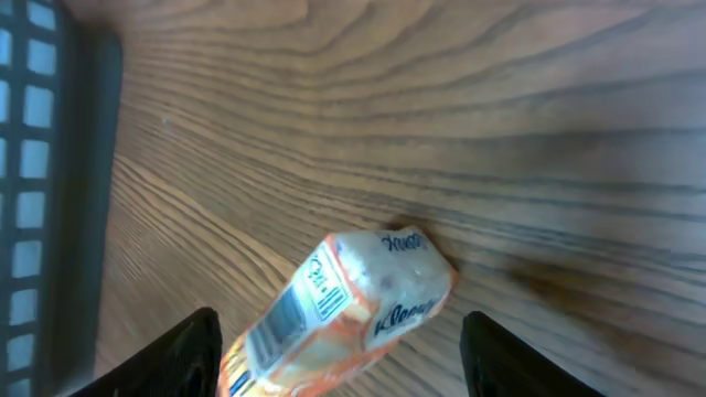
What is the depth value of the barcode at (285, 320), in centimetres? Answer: around 10.0 centimetres
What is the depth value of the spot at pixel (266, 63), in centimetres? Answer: around 18.9 centimetres
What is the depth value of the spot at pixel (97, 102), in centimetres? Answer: around 28.5 centimetres
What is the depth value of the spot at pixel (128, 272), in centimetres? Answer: around 28.1 centimetres
